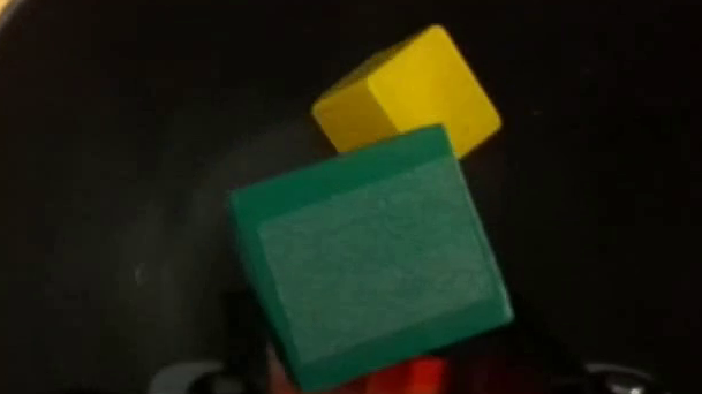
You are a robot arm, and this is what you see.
Q1. Is the green block at (364, 247) too wide to be grasped by fingers that can open only to 6.8 centimetres?
A1. No.

Q2. Assuming the green block at (364, 247) stays put, should the small yellow box-shaped block at (410, 91) be carried down or up in the picture to reach it?
A2. Down.

